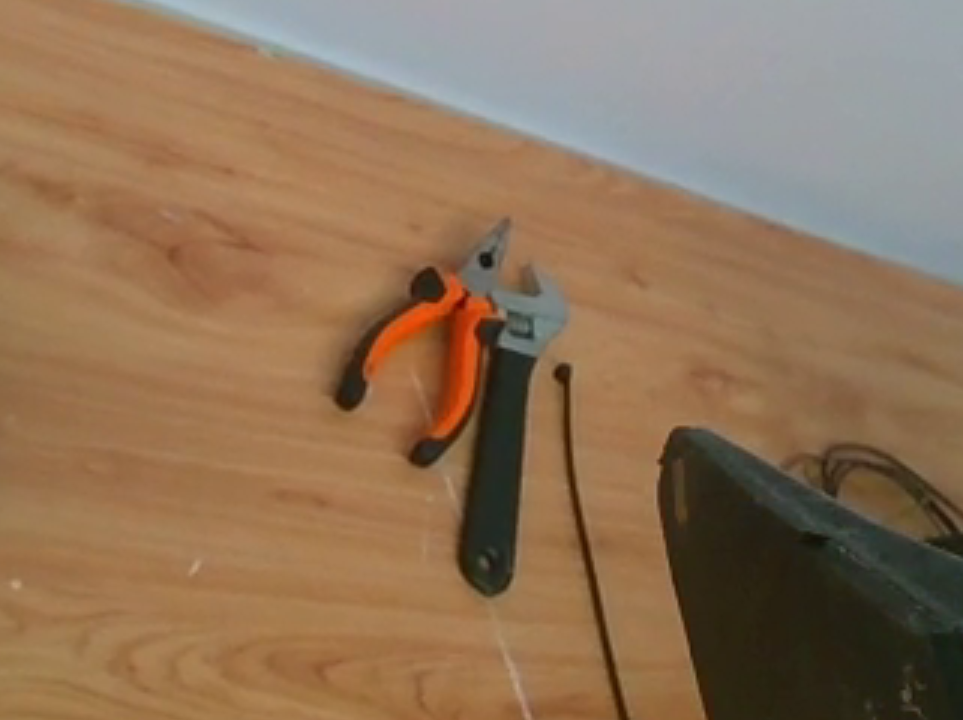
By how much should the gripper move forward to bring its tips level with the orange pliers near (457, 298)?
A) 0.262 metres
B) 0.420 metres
A)

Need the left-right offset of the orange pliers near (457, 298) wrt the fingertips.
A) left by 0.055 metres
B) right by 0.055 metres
B)

